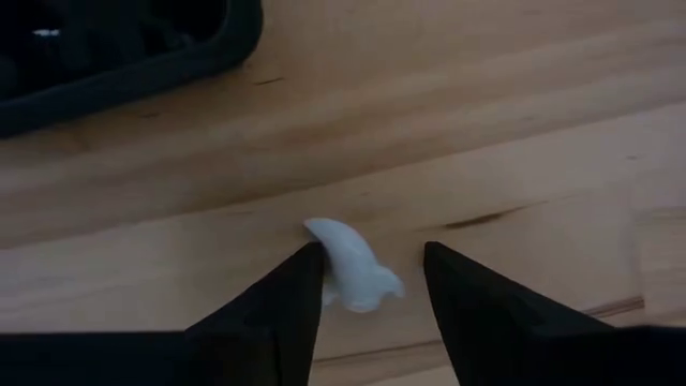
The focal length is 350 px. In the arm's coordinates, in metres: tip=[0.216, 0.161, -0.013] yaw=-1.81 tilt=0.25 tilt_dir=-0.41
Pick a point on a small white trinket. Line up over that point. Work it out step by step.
Small white trinket: at (366, 280)
Where the gripper would land: (377, 256)
Gap right in the image ~ -0.004 m
Gap up in the image ~ -0.006 m
Image right, in the arm's axes = (cos(yaw), sin(yaw)) = (cos(-1.81), sin(-1.81)) = (-0.237, -0.972)
Image up, in the arm's axes = (-sin(yaw), cos(yaw)) = (0.972, -0.237)
Move = gap right * image right + gap up * image up = -0.004 * (-0.237, -0.972) + (-0.006) * (0.972, -0.237) = (-0.005, 0.005) m
Goal = tip + move = (0.216, 0.161) + (-0.005, 0.005) = (0.211, 0.166) m
Distance to move = sqrt((-0.005)**2 + 0.005**2) = 0.007 m
Lined up to begin with (within 0.02 m)? 0.007 < 0.02, so yes
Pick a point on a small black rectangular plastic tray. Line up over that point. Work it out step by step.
Small black rectangular plastic tray: at (215, 49)
Where the gripper would land: (377, 256)
Gap right in the image ~ -0.043 m
Gap up in the image ~ 0.058 m
Image right, in the arm's axes = (cos(yaw), sin(yaw)) = (cos(-1.81), sin(-1.81)) = (-0.237, -0.972)
Image up, in the arm's axes = (-sin(yaw), cos(yaw)) = (0.972, -0.237)
Move = gap right * image right + gap up * image up = -0.043 * (-0.237, -0.972) + 0.058 * (0.972, -0.237) = (0.067, 0.028) m
Goal = tip + move = (0.216, 0.161) + (0.067, 0.028) = (0.283, 0.189) m
Distance to move = sqrt(0.067**2 + 0.028**2) = 0.073 m
Lined up to begin with (within 0.02 m)? 0.073 >= 0.02, so no
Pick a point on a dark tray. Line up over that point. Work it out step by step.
Dark tray: at (72, 73)
Where the gripper would land: (377, 256)
Gap right in the image ~ -0.080 m
Gap up in the image ~ 0.053 m
Image right, in the arm's axes = (cos(yaw), sin(yaw)) = (cos(-1.81), sin(-1.81)) = (-0.237, -0.972)
Image up, in the arm's axes = (-sin(yaw), cos(yaw)) = (0.972, -0.237)
Move = gap right * image right + gap up * image up = -0.080 * (-0.237, -0.972) + 0.053 * (0.972, -0.237) = (0.070, 0.065) m
Goal = tip + move = (0.216, 0.161) + (0.070, 0.065) = (0.286, 0.226) m
Distance to move = sqrt(0.070**2 + 0.065**2) = 0.096 m
Lined up to begin with (within 0.02 m)? 0.096 >= 0.02, so no
